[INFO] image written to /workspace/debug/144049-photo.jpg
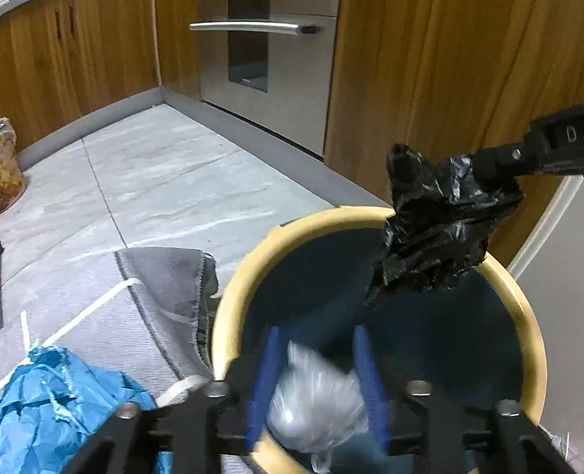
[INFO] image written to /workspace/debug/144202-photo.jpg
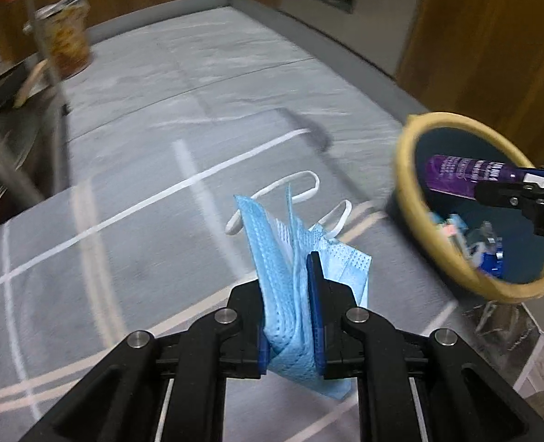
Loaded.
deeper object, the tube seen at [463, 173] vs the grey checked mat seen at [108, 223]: the grey checked mat
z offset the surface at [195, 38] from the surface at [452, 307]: 73.0 centimetres
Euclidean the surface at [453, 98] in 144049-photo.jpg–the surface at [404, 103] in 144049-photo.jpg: 8.8 centimetres
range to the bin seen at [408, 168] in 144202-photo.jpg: 25.1 centimetres
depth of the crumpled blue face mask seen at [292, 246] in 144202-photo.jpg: 11.7 centimetres
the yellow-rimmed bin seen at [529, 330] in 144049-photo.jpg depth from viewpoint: 18.1 centimetres
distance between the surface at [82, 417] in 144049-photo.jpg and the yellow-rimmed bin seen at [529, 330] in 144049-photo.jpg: 35.0 centimetres
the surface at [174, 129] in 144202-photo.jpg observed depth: 64.6 centimetres
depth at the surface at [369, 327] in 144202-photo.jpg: 7.2 centimetres
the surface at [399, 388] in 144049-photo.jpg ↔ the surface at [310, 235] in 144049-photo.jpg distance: 19.0 centimetres
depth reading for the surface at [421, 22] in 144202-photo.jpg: 46.3 centimetres
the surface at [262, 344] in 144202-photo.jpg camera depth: 7.4 centimetres
